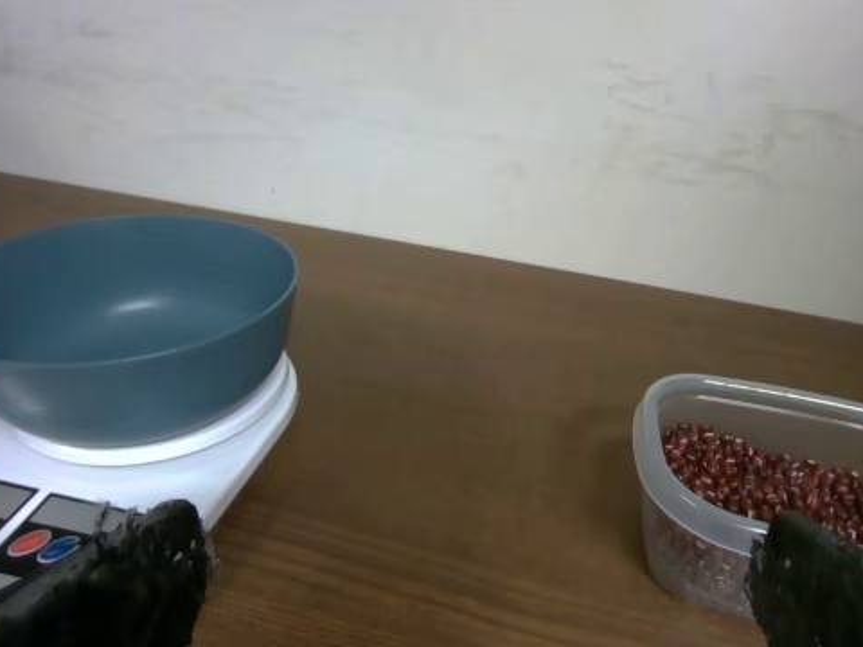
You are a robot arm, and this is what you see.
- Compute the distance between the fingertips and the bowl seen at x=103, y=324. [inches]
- Close to 13.9 inches.
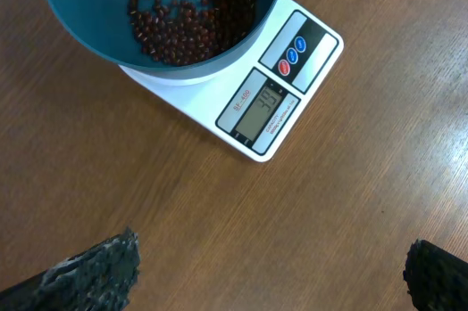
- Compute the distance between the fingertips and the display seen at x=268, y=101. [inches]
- Close to 8.0 inches.
